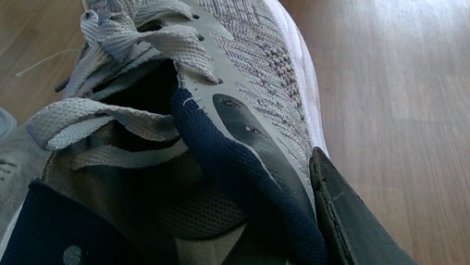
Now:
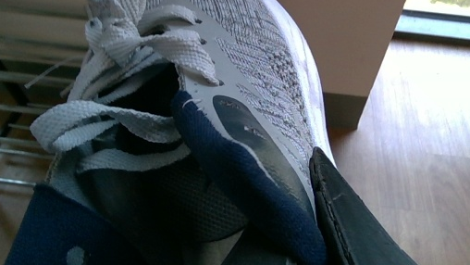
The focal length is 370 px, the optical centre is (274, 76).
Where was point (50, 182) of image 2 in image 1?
on the gripper
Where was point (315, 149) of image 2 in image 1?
on the gripper
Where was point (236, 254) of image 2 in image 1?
on the gripper
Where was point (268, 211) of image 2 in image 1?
on the gripper
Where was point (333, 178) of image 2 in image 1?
on the gripper
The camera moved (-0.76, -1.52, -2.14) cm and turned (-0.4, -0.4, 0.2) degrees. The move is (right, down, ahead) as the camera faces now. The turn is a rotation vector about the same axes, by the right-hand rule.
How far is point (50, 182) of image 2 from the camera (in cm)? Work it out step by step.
Same point in image 1: it moves with the camera, so can't triangulate
Estimated depth ≈ 10.1 cm
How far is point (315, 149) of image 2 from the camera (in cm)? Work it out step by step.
Same point in image 1: it moves with the camera, so can't triangulate
Estimated depth ≈ 9.1 cm
